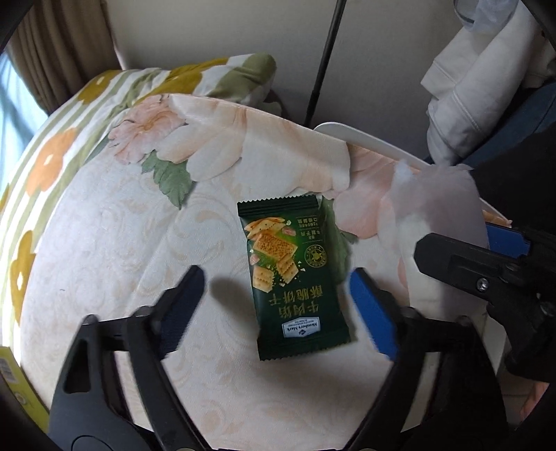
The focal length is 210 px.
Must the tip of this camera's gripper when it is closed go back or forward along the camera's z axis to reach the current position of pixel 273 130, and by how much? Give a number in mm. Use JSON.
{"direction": "forward", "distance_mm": 25}

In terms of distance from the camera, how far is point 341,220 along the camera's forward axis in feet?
0.45

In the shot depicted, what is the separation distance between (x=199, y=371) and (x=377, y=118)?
70.1 centimetres

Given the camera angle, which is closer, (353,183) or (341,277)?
(341,277)

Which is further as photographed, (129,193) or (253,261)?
(129,193)

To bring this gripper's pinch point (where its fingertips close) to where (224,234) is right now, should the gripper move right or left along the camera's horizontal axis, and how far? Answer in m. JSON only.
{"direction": "left", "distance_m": 0.034}

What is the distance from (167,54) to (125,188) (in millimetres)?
862

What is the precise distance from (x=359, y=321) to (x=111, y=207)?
0.21 metres

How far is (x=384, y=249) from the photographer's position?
0.13m

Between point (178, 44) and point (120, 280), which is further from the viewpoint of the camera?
point (178, 44)

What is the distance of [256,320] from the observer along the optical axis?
4.38 inches

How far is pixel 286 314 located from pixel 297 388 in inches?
1.94

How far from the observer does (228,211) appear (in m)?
0.14

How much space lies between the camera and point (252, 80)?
1.298 feet

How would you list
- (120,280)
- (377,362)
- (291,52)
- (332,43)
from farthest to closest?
(291,52)
(332,43)
(120,280)
(377,362)

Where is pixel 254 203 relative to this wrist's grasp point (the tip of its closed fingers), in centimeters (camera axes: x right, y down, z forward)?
(-1.4, -4.1, 0.5)

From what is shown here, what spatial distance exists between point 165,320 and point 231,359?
0.06 metres

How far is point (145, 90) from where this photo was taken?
48.4 centimetres

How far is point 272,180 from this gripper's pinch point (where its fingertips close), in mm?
62

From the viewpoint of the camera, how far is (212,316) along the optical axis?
0.366 ft

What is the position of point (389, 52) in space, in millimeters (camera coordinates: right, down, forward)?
(286, -411, 374)

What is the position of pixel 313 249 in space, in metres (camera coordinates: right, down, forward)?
(0.021, 0.021, 0.122)

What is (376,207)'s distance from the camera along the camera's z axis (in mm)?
139

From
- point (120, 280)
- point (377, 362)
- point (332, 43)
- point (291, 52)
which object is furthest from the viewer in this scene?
point (291, 52)

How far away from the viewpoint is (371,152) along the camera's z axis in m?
0.13

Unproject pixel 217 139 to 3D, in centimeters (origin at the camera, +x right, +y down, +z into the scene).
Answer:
(-5.1, -6.2, 16.9)

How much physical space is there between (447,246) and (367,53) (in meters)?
0.57
